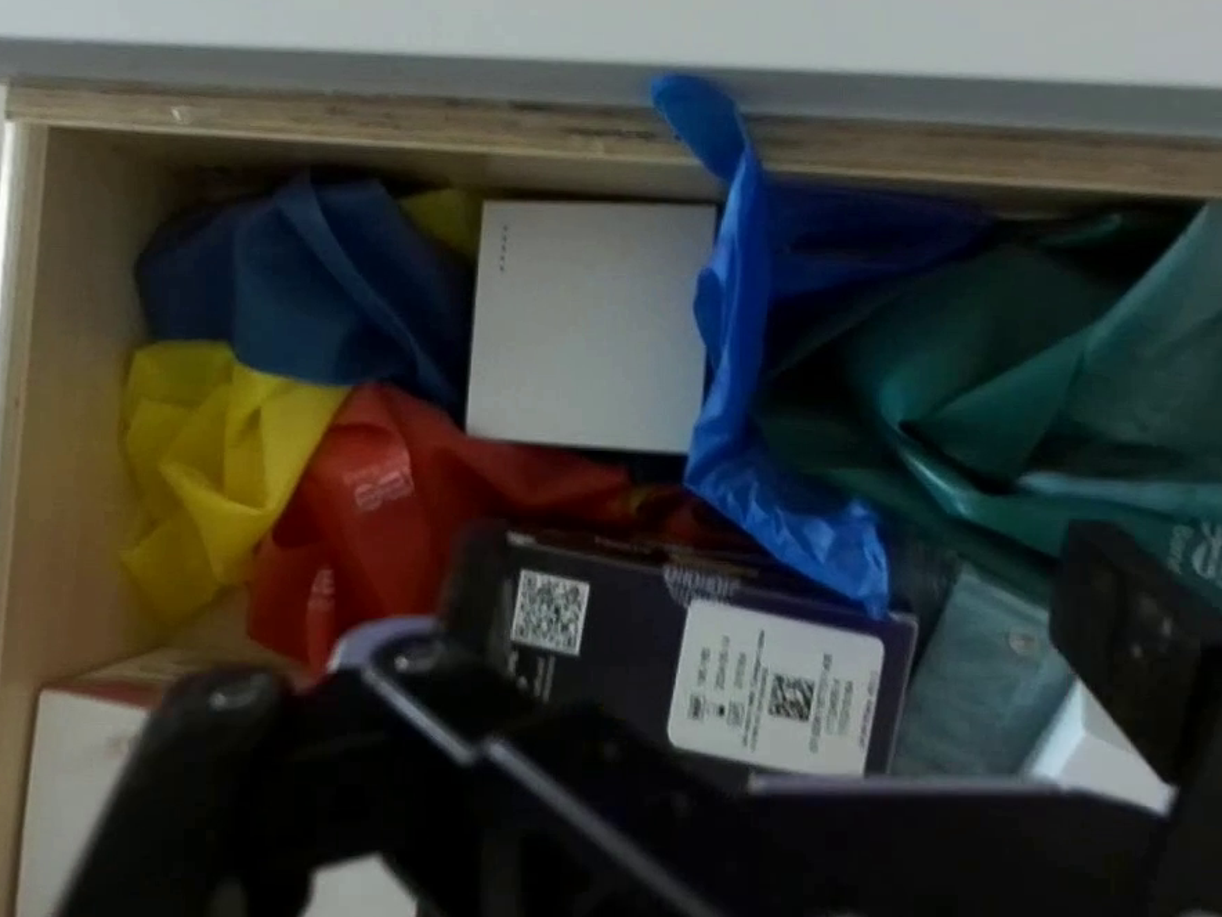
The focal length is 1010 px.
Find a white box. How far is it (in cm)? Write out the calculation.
Location: (589, 324)
Edge pixels: (579, 448), (599, 200)
Span in the image = sqrt((599 - 579)^2 + (448 - 200)^2) = 249 px
Physical span: about 7.4 cm
Distance from the camera = focal length * physical span / span in the image = 1010 * 7.4 / 249 = 30.0 cm
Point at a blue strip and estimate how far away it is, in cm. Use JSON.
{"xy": [734, 304], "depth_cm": 25.3}
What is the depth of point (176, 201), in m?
0.351
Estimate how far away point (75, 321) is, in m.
0.320
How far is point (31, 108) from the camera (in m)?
0.294
